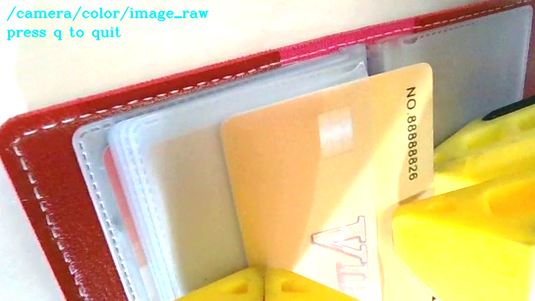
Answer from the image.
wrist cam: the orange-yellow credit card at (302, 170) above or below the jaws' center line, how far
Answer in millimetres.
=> 28 mm up
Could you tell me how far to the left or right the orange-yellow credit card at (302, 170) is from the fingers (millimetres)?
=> 8 mm right
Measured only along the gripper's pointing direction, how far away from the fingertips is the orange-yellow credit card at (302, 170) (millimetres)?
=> ~8 mm
